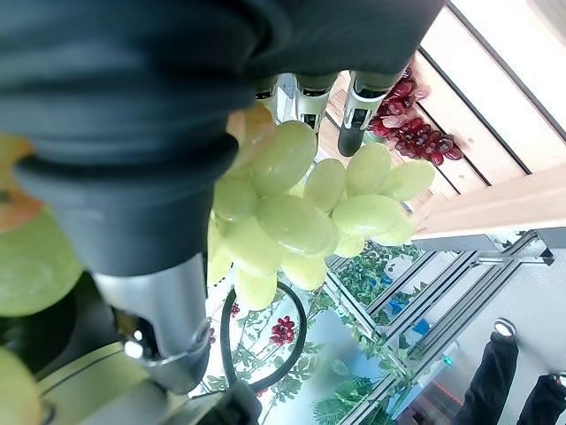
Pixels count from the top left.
**For this image, determine the depth of the surface at column 308, row 42.**
68 mm

**How far is the surface at column 240, row 138 to the surface at column 308, row 42?**
36 mm

**What's the depth to the surface at column 454, row 86?**
413 mm

**Which object, the surface at column 189, row 271 or the surface at column 508, row 146, has more distance to the camera?**
The surface at column 508, row 146

**Which is farther away in this picture, the surface at column 50, row 268 or the surface at column 495, row 211?**
The surface at column 495, row 211

